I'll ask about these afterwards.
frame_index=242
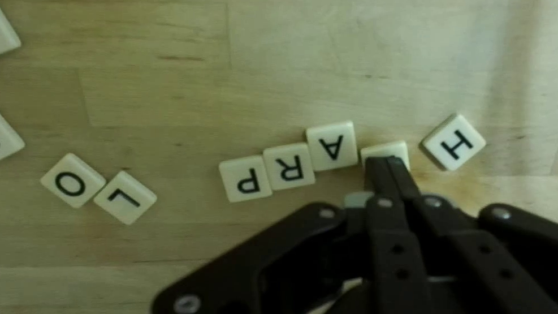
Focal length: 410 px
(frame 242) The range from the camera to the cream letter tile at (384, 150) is 167 mm.
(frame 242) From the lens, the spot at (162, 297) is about 91 mm away.
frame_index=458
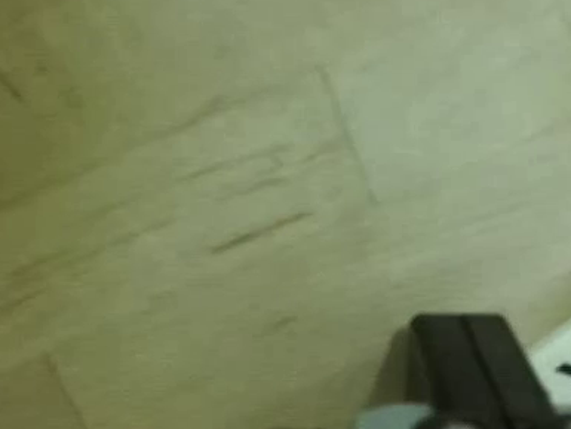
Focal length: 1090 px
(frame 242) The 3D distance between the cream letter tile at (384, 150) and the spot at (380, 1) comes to 58 mm.
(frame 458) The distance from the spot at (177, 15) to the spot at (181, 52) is 5 mm.
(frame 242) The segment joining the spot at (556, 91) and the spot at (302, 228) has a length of 121 mm.
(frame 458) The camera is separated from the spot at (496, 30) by 164 mm.
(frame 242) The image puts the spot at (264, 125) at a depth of 166 mm.
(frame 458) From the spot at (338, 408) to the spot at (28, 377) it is 50 mm.
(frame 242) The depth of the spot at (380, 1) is 143 mm.
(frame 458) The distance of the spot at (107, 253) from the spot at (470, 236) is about 57 mm.
